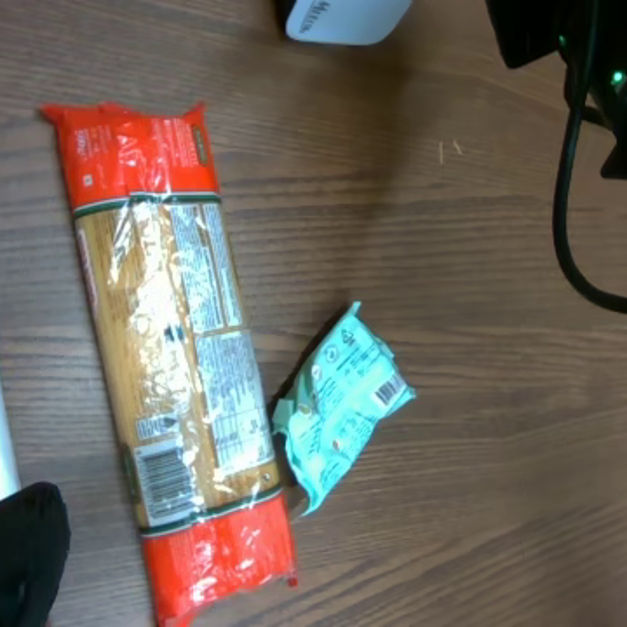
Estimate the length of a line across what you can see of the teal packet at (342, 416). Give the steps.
True size ≈ 6.6 cm
Edge pixels: (296, 376), (368, 439)
Size in pixels = √((368 − 296)² + (439 − 376)²) = 96 px
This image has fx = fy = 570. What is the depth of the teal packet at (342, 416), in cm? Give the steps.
Distance from the camera = focal length × true size / size in pixels = 570 × 6.6 / 96 = 39.2 cm
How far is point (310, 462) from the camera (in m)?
0.350
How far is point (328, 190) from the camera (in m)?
0.413
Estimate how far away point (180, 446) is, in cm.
31.4
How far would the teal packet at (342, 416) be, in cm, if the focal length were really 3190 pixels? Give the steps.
Distance from the camera = focal length × true size / size in pixels = 3190 × 6.6 / 96 = 219.3 cm
